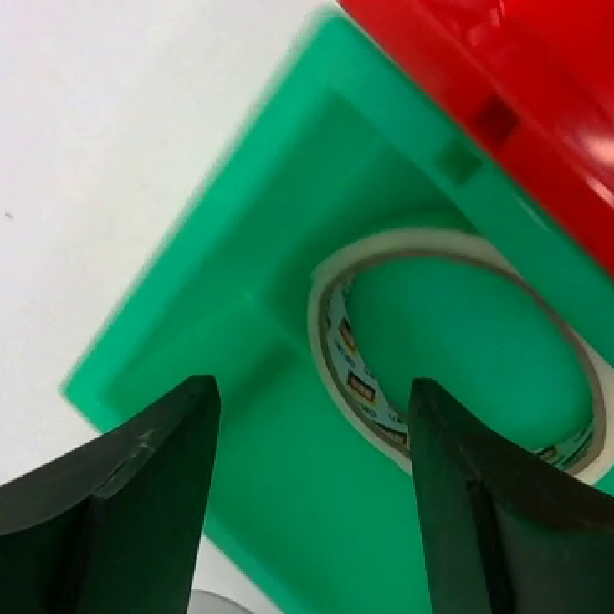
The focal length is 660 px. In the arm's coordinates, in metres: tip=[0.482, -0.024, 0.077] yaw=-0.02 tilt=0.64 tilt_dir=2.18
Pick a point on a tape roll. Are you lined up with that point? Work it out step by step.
Tape roll: at (589, 452)
Where the gripper would land if it went straight down: (398, 304)
Gap right in the image ≈ 0.061 m
Gap up in the image ≈ -0.033 m
Image right, in the arm's axes = (cos(yaw), sin(yaw)) = (cos(-0.02), sin(-0.02)) = (1.000, -0.020)
Image up, in the arm's axes = (-sin(yaw), cos(yaw)) = (0.020, 1.000)
Move = gap right × image right + gap up × image up = 0.061 × (1.000, -0.020) + (-0.033) × (0.020, 1.000) = (0.060, -0.034) m
Goal = tip + move = (0.482, -0.024) + (0.060, -0.034) = (0.542, -0.058) m
Distance to move = √(0.060² + (-0.034)²) = 0.069 m
Lined up (within 0.02 m)? 0.069 ≥ 0.02, so no
